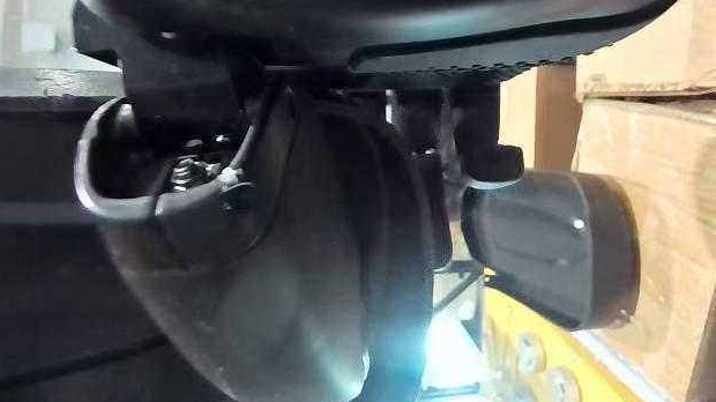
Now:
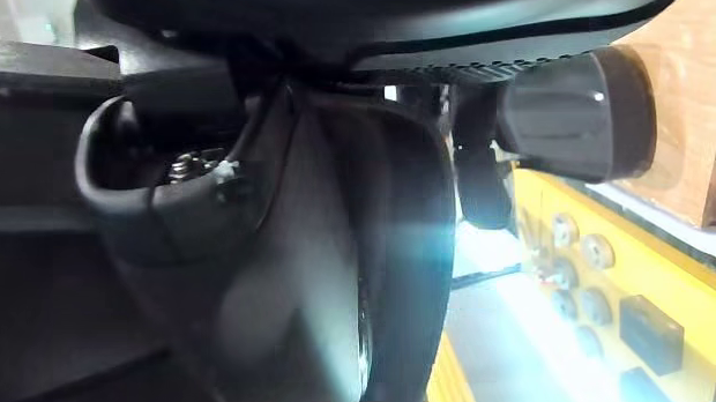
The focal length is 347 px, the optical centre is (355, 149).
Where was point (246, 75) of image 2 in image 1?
on the gripper
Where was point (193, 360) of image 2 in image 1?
on the gripper
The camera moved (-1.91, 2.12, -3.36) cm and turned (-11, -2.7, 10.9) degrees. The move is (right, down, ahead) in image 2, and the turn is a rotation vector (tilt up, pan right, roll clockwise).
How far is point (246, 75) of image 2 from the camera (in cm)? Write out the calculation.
Match in image 1: it moves with the camera, so can't triangulate
Depth: about 6.2 cm
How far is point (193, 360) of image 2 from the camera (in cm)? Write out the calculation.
Match in image 1: it moves with the camera, so can't triangulate
Depth: about 6.2 cm
